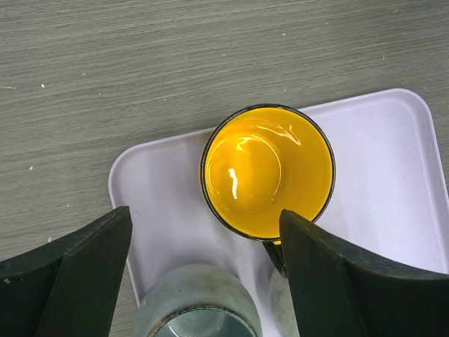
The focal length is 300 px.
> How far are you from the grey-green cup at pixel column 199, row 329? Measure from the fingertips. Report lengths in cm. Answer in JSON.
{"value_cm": 15.0}
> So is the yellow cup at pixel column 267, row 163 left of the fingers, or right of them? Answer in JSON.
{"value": "right"}
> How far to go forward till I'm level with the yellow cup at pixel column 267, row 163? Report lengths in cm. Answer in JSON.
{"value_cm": 9.8}
